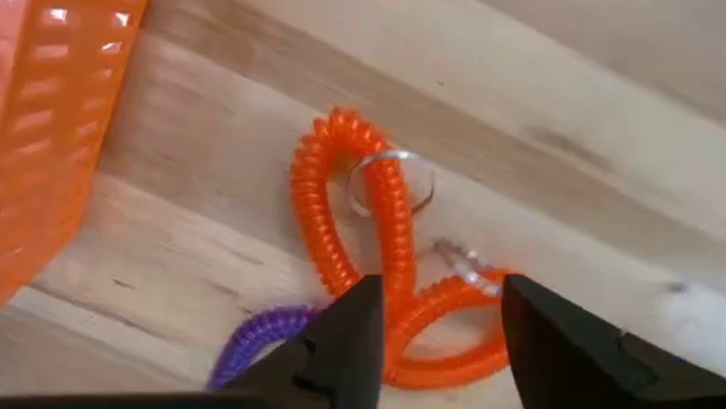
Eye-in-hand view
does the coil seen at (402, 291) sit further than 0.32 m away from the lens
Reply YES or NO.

NO

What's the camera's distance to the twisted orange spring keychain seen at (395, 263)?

0.136 m.

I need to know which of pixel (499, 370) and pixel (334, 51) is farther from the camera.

That would be pixel (499, 370).

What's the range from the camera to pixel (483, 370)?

Close to 0.150 m.

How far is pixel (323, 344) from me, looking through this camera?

It's roughly 0.071 m from the lens.

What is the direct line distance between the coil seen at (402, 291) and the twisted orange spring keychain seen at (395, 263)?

Close to 0.009 m.

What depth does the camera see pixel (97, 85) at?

The depth is 0.119 m.

